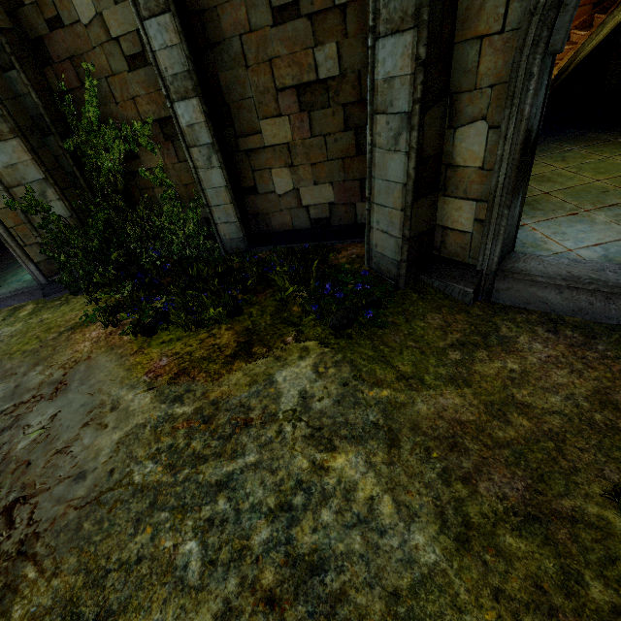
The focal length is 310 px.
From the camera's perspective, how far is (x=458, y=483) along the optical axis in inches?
113

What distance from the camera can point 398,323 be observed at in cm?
450

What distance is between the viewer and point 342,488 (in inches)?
116

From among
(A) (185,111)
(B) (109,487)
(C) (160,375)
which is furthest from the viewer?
(A) (185,111)

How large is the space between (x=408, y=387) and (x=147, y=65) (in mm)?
7448

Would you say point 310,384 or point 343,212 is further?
point 343,212

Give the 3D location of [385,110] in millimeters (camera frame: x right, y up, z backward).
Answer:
(993, 2647, -4102)

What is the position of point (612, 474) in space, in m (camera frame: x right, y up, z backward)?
(2.62, -1.42, -2.69)

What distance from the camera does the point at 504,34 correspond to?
3.29 meters

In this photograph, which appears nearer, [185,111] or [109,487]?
[109,487]

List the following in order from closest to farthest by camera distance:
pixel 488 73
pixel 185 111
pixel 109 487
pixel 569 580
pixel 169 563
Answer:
pixel 569 580, pixel 169 563, pixel 109 487, pixel 488 73, pixel 185 111

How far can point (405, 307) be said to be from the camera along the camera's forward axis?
15.6ft

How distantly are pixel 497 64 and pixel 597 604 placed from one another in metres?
4.92

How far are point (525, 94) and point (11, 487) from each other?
7.24 meters

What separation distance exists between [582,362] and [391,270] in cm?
271

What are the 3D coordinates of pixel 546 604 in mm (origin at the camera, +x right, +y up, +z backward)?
(1644, -2049, -2160)

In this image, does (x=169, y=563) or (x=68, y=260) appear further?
(x=68, y=260)

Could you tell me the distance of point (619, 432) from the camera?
295 centimetres

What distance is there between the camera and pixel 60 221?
6500mm

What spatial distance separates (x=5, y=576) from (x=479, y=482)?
4.37 m

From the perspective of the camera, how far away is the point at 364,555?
2.54m

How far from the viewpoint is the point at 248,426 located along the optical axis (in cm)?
356

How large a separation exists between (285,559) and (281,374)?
195cm
